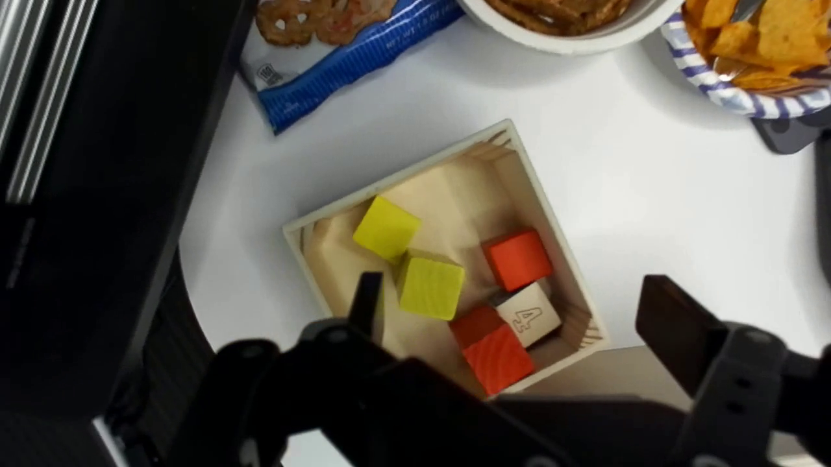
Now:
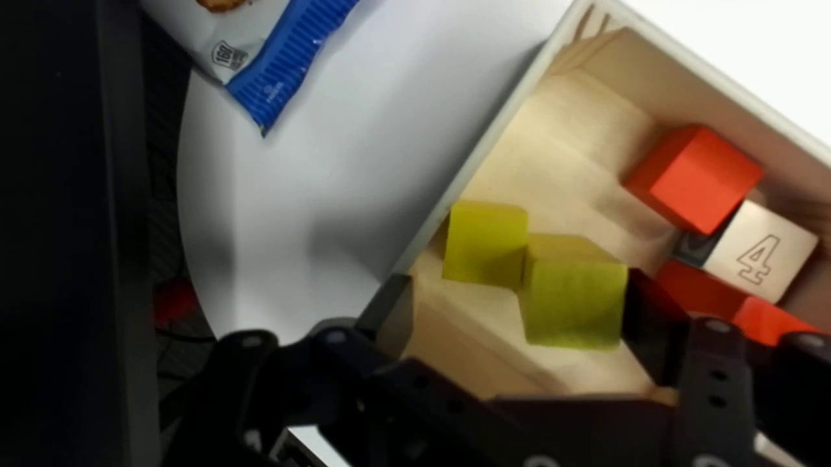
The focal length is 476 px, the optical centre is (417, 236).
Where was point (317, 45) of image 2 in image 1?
[332, 89]
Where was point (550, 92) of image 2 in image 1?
[465, 168]
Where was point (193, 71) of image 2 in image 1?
[236, 75]
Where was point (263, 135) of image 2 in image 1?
[275, 133]
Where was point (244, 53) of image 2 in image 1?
[280, 76]
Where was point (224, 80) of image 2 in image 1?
[259, 88]
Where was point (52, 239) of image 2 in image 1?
[146, 156]
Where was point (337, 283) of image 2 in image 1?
[291, 252]
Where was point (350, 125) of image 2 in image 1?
[335, 146]
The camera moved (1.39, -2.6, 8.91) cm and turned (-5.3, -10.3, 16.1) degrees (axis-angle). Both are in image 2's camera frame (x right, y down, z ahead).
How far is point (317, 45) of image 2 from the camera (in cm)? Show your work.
In image 1: (332, 89)
Lens distortion: small
Without the rotation = (332, 89) rotated by (5.3, 10.3, -16.1) degrees = (372, 62)
Shift in x = 372 − 317 = 55 px
Pixels from centre = 372 − 417 = -45 px
Depth = (focal length × move right − pixels from centre × move ahead) / shift = (476 × 1.39 − (-45) × 8.91) / 55 = (661.64 − (-400.95)) / 55 = 1062.59 / 55 = 19.3 cm
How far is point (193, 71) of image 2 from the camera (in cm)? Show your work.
In image 1: (236, 75)
Lens distortion: small
Without the rotation = (236, 75) rotated by (5.3, 10.3, -16.1) degrees = (282, 80)
Shift in x = 282 − 193 = 89 px
Pixels from centre = 282 − 417 = -135 px
Depth = (focal length × move right − pixels from centre × move ahead) / shift = (476 × 1.39 − (-135) × 8.91) / 89 = (661.64 − (-1202.85)) / 89 = 1864.49 / 89 = 20.9 cm
